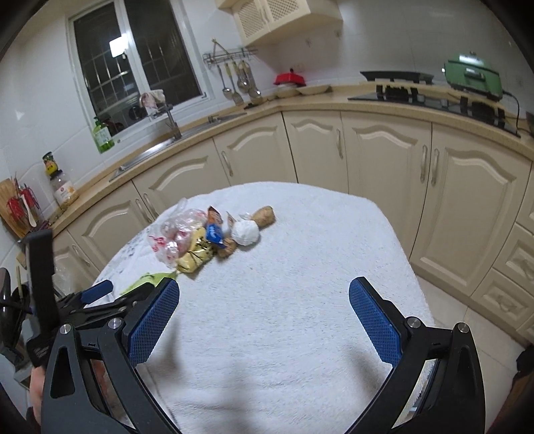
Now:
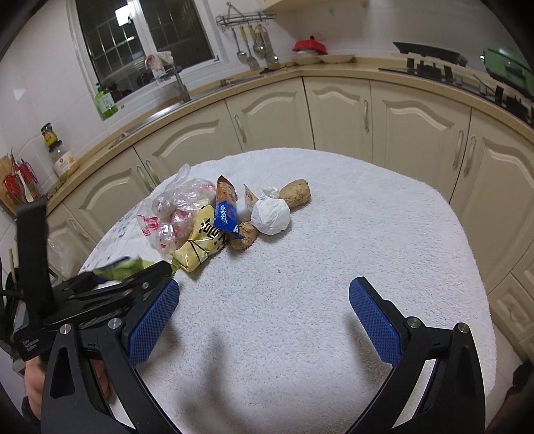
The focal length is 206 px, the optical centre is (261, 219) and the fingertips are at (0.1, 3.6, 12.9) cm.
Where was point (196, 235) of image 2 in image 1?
[193, 248]
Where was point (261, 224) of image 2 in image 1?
[238, 238]
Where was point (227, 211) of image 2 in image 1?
[215, 230]
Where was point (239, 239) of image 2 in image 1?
[223, 248]
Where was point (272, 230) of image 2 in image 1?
[246, 241]
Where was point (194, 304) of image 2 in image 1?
[192, 296]
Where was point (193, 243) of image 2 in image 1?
[191, 253]
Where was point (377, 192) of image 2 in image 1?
[326, 210]
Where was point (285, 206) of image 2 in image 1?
[254, 225]
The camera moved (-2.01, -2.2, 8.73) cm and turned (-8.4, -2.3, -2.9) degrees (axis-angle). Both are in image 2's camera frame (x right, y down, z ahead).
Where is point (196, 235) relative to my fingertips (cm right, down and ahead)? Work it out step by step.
In image 1: (193, 248)
Lens distortion: small
Corrected for the turn = (193, 248) rotated by (8.4, 2.3, 2.9) degrees = (202, 214)
Parallax in y = 214 − 235 = -21 px
Pixels from centre = 214 − 219 = -5 px
Depth = (focal length × move down − pixels from centre × move ahead) / parallax = (206 × (-2.2) − (-5) × 8.73) / (-21) = (-453.2 − (-43.65)) / (-21) = -409.55 / (-21) = 19.5 cm
Right of the camera ≈ -6.4 cm
Down from the camera ≈ 1.6 cm
From the fingertips = (right, down, depth) − fingertips = (-6.4, 1.6, 19.5) − (0.1, 3.6, 12.9) = (-6.5, -2.0, 6.6) cm
If I closed now, would that point be between the fingertips? no
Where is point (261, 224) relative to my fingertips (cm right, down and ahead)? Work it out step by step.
In image 1: (238, 238)
Lens distortion: small
Corrected for the turn = (238, 238) rotated by (8.4, 2.3, 2.9) degrees = (246, 207)
Parallax in y = 207 − 224 = -17 px
Pixels from centre = 207 − 219 = -12 px
Depth = (focal length × move down − pixels from centre × move ahead) / parallax = (206 × (-2.2) − (-12) × 8.73) / (-17) = (-453.2 − (-104.76)) / (-17) = -348.44 / (-17) = 20.5 cm
Right of the camera = (x − centre x) × depth / focal length = (261 − 261) × 20.5 / 206 = 0.0 cm
Down from the camera = (y − centre y) × depth / focal length = (224 − 219) × 20.5 / 206 = 0.5 cm
From the fingertips = (right, down, depth) − fingertips = (0.0, 0.5, 20.5) − (0.1, 3.6, 12.9) = (-0.1, -3.1, 7.6) cm
If I closed now, would that point be between the fingertips? no
